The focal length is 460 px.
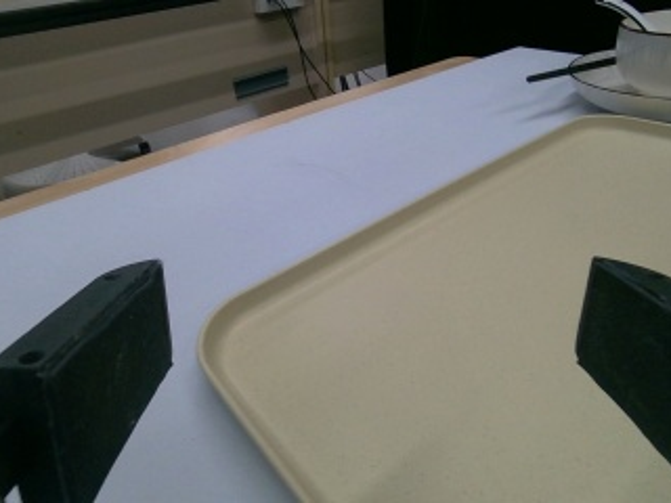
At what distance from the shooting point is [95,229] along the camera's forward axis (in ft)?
1.035

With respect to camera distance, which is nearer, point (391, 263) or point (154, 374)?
point (154, 374)

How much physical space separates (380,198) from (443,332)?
134mm

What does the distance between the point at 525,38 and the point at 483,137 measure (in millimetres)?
836

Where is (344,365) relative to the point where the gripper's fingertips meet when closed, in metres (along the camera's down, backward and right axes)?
(0.042, -0.082, -0.003)

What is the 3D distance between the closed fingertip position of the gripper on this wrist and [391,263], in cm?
14.2

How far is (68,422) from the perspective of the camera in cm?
6.0

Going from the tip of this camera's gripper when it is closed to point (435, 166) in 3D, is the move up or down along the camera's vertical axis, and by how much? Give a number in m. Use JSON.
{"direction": "up", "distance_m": 0.073}

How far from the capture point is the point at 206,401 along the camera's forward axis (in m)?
0.188

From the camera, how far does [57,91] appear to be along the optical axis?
1160mm

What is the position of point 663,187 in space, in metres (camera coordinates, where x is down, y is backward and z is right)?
(-0.041, -0.295, 0.210)

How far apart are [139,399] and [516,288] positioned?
0.194m

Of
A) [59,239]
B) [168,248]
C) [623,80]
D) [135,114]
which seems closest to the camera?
[168,248]

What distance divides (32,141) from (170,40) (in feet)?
1.515

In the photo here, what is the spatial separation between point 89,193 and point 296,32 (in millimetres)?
1278

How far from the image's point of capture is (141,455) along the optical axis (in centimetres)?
16.9

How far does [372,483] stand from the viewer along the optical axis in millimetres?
154

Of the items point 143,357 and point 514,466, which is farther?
point 514,466

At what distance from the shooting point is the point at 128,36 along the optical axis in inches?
47.20

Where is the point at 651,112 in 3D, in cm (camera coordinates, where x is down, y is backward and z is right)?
(-11.0, -36.3, 24.9)

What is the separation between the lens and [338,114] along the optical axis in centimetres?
47.4

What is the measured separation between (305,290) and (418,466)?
0.353ft

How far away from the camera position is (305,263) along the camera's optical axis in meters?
0.242

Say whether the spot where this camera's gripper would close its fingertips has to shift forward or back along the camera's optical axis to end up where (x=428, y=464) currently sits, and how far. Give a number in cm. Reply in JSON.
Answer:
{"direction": "forward", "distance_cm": 4.4}

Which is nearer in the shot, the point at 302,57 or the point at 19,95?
the point at 19,95

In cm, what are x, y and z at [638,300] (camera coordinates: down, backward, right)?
(0.9, -8.2, 5.4)

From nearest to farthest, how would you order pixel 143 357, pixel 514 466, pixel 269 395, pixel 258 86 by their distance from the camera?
1. pixel 143 357
2. pixel 514 466
3. pixel 269 395
4. pixel 258 86
